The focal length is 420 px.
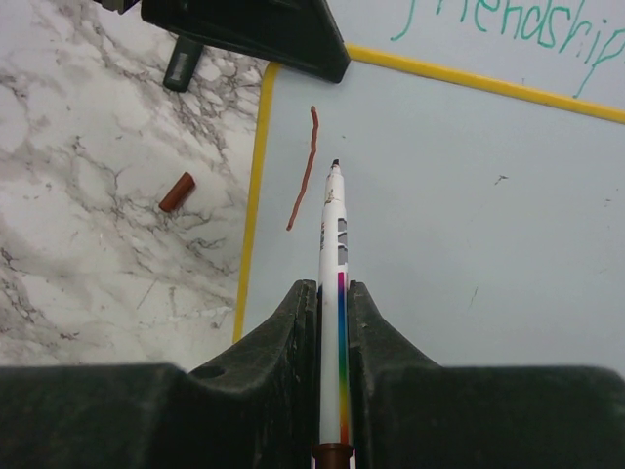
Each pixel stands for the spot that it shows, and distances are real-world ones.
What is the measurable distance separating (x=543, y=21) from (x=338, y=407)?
1.442 ft

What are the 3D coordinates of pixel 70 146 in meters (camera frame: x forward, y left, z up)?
(0.417, 0.226, 0.083)

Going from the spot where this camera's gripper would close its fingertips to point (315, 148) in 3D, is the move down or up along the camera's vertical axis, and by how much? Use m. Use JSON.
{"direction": "up", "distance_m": 0.066}

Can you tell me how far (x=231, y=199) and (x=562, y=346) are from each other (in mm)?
318

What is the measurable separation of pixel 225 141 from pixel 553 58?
1.135ft

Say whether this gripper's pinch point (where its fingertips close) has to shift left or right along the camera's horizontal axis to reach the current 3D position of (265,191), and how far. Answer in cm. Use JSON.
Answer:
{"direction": "left", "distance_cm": 3.4}

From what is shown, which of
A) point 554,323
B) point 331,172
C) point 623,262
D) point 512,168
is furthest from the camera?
point 554,323

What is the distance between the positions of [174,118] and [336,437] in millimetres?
403

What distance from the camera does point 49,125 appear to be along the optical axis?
421 mm

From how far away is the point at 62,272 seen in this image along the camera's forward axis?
38.2cm

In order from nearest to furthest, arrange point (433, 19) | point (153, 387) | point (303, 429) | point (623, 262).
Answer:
point (153, 387), point (303, 429), point (623, 262), point (433, 19)

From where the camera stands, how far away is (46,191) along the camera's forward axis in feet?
1.315

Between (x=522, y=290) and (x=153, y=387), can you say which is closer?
(x=153, y=387)

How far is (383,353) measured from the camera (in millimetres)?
84

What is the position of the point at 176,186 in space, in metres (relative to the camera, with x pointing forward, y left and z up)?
(0.409, 0.126, 0.045)

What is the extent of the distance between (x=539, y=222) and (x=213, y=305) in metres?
0.278

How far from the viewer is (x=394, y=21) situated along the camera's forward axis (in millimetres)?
401

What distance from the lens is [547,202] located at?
0.242 meters

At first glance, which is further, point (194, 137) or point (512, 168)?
point (194, 137)

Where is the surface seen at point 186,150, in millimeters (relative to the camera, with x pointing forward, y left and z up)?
(433, 124, 83)

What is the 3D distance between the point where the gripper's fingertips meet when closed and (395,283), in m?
0.138

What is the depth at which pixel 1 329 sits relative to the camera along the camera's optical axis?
36.2 centimetres

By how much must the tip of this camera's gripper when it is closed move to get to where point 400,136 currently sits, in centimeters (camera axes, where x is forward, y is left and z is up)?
(7.4, -3.9, 7.2)

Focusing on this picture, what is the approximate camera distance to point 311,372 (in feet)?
0.357

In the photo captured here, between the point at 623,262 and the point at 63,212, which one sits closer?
the point at 623,262

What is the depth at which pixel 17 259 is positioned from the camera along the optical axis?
0.380 meters

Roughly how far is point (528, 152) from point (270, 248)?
0.161 meters
